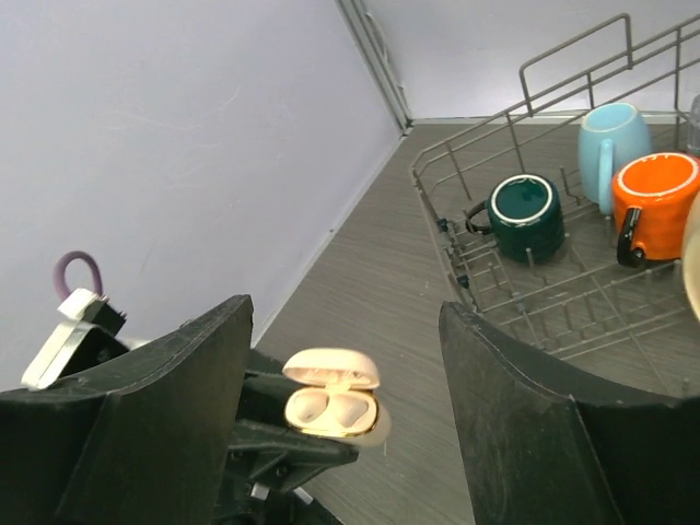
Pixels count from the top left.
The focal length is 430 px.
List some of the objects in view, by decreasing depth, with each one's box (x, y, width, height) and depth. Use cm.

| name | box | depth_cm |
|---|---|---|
| dark green mug | [467, 174, 97, 88] | 50.0 |
| light blue mug | [579, 102, 74, 113] | 48.1 |
| metal dish rack | [411, 14, 289, 383] | 44.7 |
| orange mug | [612, 152, 88, 115] | 42.2 |

